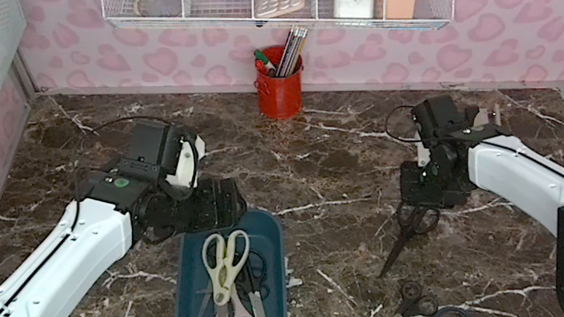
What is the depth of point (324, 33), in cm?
116.7
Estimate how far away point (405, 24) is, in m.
0.956
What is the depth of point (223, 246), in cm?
95.5
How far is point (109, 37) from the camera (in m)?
1.179
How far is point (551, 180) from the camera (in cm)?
61.0
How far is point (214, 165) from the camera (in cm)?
111.3
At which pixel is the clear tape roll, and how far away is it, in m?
(155, 3), 0.945 m
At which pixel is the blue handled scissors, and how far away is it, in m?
(418, 315), 0.916 m
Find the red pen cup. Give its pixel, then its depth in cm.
(277, 98), 117.4 cm
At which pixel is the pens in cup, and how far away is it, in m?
(294, 48), 1.139 m
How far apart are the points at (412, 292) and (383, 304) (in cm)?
5.1
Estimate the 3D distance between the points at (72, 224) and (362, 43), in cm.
78.5
